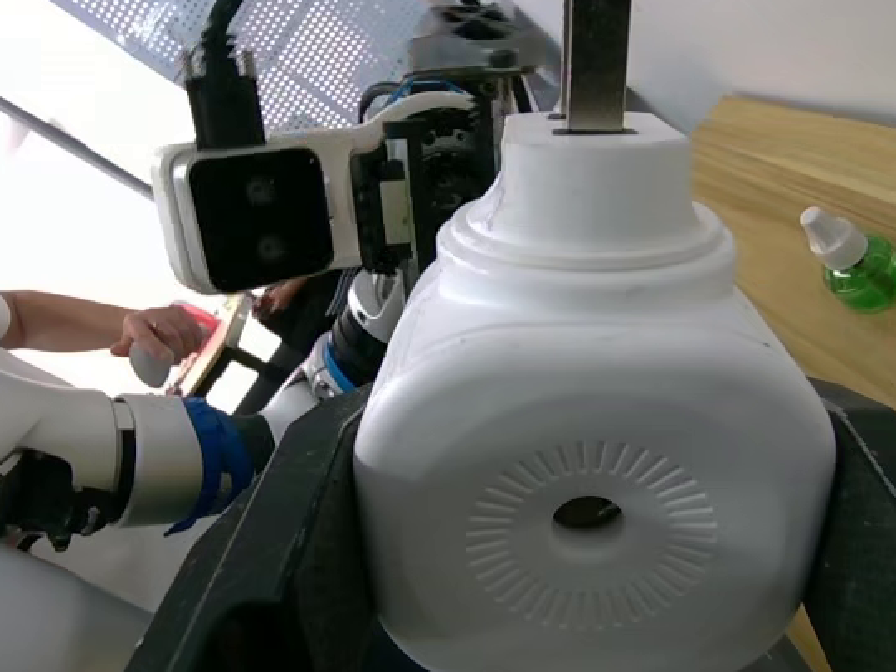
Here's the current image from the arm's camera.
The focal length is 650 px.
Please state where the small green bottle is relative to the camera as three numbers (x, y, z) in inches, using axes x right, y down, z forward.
(8.5, -1.4, 15.7)
